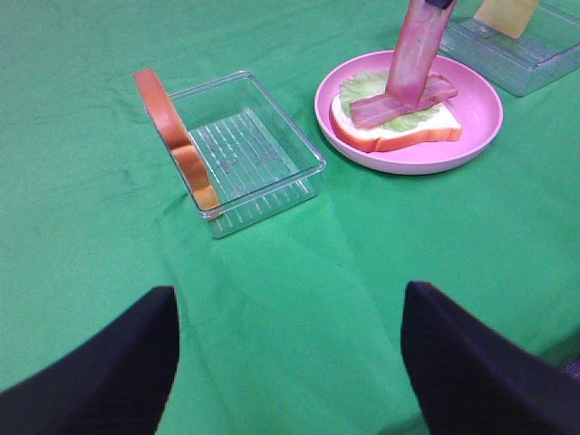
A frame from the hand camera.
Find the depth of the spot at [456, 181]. ~47.6 centimetres
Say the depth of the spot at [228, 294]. ~40.1 centimetres
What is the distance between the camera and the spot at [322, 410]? ~33.5 centimetres
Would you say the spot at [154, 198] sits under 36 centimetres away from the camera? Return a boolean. False
